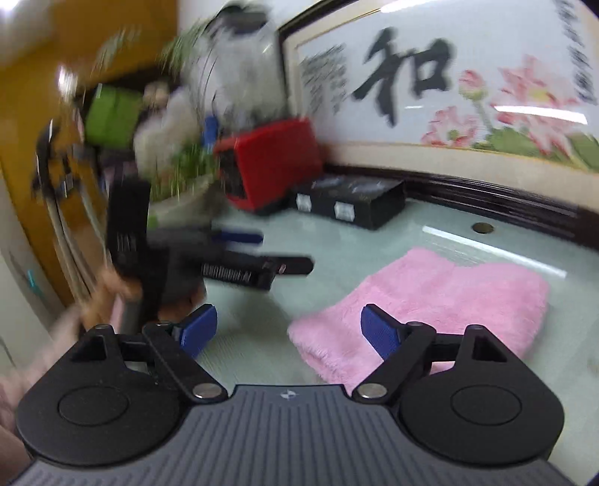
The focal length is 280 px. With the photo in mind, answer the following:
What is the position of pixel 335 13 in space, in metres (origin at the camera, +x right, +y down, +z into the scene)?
(0.101, -0.520, 0.460)

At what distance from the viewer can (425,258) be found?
255 mm

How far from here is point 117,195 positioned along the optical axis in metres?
0.173

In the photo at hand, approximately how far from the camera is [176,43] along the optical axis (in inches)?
22.75

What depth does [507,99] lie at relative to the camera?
258 millimetres

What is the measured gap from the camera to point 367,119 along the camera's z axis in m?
0.501

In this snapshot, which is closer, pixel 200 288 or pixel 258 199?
pixel 200 288

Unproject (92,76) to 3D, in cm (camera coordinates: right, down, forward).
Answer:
(-116.8, -99.4, 110.0)

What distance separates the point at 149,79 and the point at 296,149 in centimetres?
140.8

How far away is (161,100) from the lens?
3.475 ft

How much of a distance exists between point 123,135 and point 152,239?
1566 mm

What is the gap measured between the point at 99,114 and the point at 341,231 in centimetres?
160.5

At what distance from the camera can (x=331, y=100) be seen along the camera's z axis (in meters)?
0.572

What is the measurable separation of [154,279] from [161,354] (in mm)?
152

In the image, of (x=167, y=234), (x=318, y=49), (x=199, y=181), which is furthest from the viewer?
(x=199, y=181)

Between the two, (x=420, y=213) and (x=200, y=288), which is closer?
(x=200, y=288)

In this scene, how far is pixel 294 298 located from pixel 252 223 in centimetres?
27.4

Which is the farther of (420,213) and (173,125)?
(173,125)

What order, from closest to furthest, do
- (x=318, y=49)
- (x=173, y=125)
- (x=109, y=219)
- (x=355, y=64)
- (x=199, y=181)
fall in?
(x=109, y=219) → (x=355, y=64) → (x=318, y=49) → (x=199, y=181) → (x=173, y=125)

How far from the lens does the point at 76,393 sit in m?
0.043

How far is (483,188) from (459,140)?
0.083 m

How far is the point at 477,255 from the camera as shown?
279 millimetres

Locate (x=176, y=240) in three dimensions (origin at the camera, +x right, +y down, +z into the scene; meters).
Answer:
(-0.098, -0.004, 0.226)
